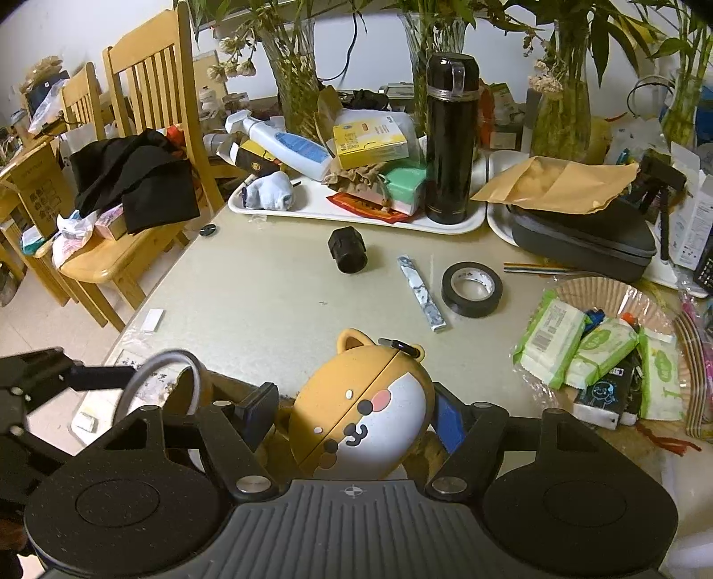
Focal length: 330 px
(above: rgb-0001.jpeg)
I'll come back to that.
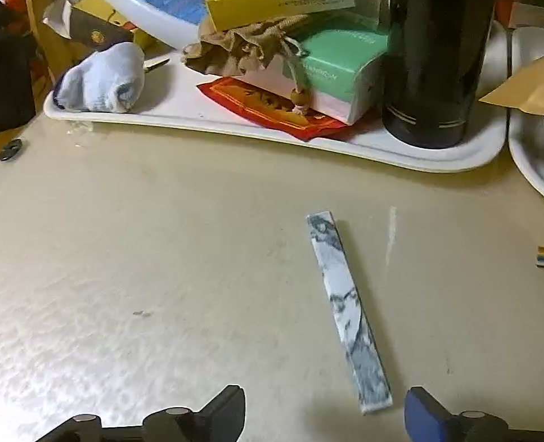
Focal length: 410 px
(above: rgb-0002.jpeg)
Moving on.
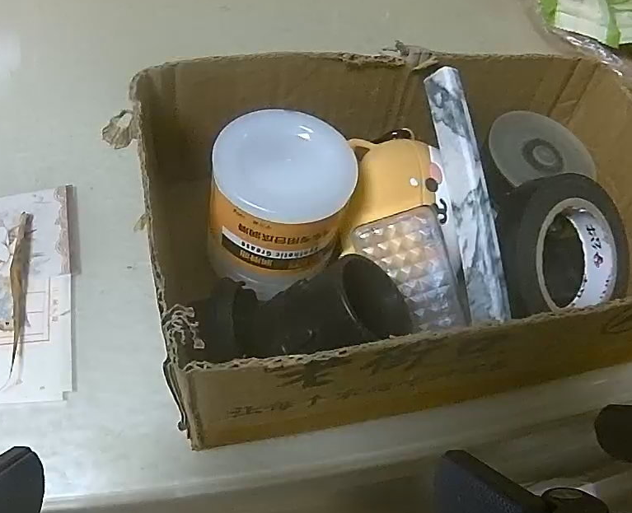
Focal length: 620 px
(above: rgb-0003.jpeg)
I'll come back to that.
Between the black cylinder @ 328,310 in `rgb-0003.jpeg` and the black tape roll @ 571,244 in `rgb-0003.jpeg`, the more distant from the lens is the black tape roll.
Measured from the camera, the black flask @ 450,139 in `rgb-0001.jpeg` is fourteen inches away.
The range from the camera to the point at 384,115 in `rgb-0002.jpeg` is eleven inches.
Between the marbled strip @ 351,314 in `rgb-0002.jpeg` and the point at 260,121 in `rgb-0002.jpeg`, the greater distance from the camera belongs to the point at 260,121 in `rgb-0002.jpeg`.
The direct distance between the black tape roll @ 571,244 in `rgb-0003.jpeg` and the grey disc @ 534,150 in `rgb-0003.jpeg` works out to two inches.
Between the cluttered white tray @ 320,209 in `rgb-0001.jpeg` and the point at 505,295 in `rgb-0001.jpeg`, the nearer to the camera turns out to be the point at 505,295 in `rgb-0001.jpeg`.
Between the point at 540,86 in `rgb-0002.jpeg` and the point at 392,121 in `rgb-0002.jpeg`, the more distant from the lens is the point at 392,121 in `rgb-0002.jpeg`.
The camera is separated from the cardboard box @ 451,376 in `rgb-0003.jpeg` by eight inches.
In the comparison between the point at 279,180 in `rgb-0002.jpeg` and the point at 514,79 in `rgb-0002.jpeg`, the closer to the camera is the point at 514,79 in `rgb-0002.jpeg`.
